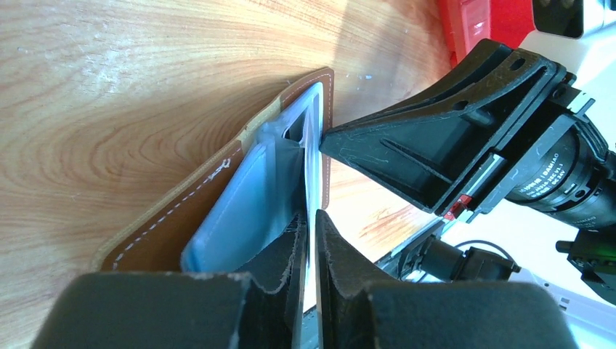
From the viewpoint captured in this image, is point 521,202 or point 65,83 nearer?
point 65,83

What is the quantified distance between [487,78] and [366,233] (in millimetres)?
204

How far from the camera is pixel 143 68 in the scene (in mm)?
107

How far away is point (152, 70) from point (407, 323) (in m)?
0.115

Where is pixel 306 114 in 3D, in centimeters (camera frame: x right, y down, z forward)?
(-0.4, -3.2, 15.8)

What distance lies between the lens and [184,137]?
0.128 m

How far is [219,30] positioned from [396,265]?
0.432 m

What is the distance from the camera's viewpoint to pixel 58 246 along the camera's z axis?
107 mm

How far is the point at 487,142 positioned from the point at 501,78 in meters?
0.032

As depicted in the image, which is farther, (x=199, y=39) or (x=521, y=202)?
(x=521, y=202)

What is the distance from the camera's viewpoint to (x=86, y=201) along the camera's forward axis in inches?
4.25

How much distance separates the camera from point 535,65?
14.8cm

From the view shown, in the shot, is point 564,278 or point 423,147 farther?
point 564,278

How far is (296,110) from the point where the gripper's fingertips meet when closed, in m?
0.051

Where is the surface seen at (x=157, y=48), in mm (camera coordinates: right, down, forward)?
(-54, -45, 108)

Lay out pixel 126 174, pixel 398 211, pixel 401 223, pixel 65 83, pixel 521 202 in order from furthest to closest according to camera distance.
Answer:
pixel 401 223, pixel 398 211, pixel 521 202, pixel 126 174, pixel 65 83

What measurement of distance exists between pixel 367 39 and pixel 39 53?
6.71 inches

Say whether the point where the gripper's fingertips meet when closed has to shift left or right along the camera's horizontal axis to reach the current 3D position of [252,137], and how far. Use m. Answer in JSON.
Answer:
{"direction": "left", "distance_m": 0.025}

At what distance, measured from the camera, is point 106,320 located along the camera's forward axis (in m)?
0.030

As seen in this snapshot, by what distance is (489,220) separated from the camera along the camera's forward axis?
2.514 feet

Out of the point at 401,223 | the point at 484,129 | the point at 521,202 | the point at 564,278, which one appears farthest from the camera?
the point at 564,278

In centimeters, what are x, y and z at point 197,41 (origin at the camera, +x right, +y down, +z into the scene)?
(-4.4, -5.1, 11.8)

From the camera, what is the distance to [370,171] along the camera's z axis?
0.193m

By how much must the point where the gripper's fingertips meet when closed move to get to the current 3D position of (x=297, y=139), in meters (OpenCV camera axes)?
(-0.006, -0.035, 0.001)

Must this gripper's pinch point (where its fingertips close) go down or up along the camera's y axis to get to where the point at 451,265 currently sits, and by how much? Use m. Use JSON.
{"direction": "down", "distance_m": 0.125}

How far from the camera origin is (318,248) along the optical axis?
96 mm

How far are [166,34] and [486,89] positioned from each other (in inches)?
5.92
